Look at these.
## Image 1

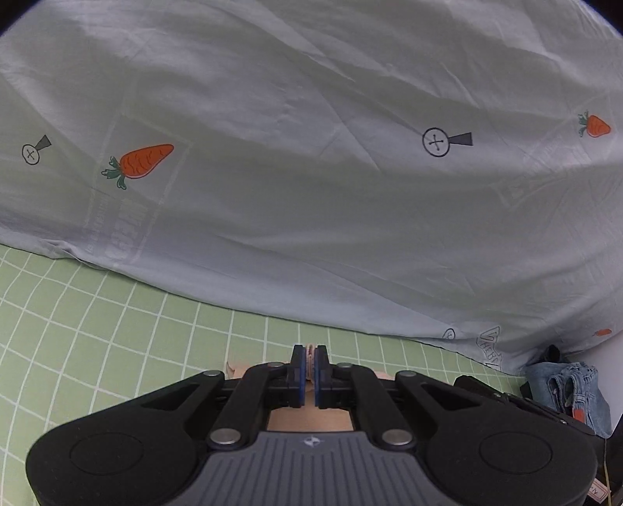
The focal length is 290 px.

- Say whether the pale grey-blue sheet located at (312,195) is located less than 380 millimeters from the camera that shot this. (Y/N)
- Y
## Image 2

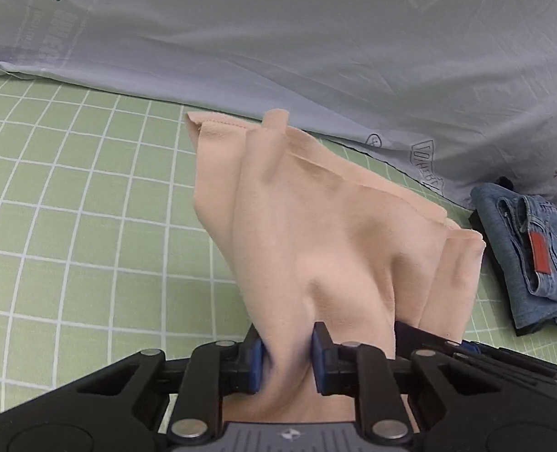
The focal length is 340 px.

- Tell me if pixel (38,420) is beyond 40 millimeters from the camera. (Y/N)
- Y
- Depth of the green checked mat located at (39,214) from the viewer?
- The green checked mat located at (39,214) sits about 224 millimeters away.
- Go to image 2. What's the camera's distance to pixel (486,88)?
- I'd say 395 millimeters.
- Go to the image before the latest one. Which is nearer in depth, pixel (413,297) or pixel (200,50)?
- Pixel (200,50) is closest.
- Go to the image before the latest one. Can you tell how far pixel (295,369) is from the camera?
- Estimated at 108 millimeters.
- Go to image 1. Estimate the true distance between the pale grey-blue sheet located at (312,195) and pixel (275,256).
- About 85 millimeters, straight-line.
